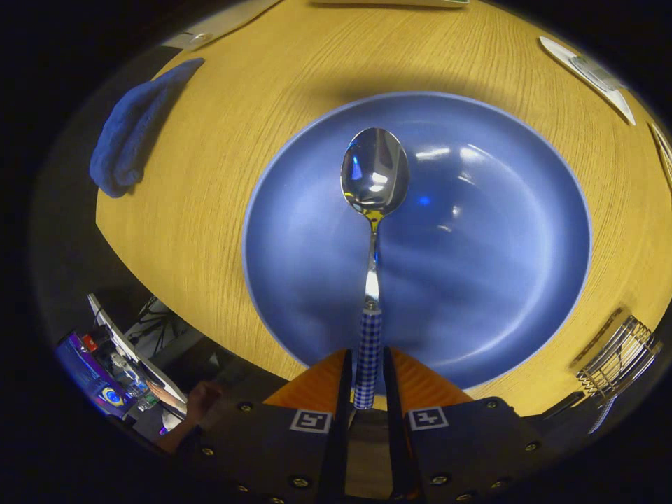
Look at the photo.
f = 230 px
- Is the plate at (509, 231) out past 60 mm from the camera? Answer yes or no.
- Yes.
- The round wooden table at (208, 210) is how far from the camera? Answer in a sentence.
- Relative to the camera, the round wooden table at (208, 210) sits at a depth of 16.6 cm.
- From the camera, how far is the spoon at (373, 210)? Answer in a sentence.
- Looking through the camera, the spoon at (373, 210) is about 11.3 cm away.
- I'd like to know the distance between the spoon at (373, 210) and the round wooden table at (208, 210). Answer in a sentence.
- A string stretched from the spoon at (373, 210) to the round wooden table at (208, 210) would measure 13.5 cm.
